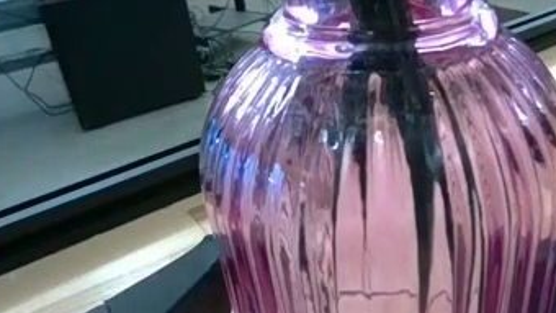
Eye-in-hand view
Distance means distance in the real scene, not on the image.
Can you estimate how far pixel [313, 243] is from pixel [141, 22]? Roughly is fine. Around 95in.
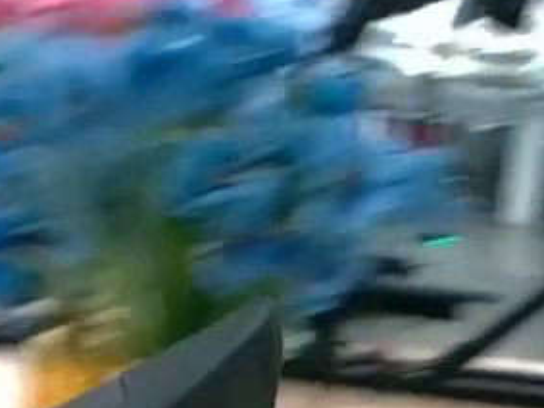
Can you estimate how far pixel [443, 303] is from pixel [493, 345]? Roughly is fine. Around 12in.
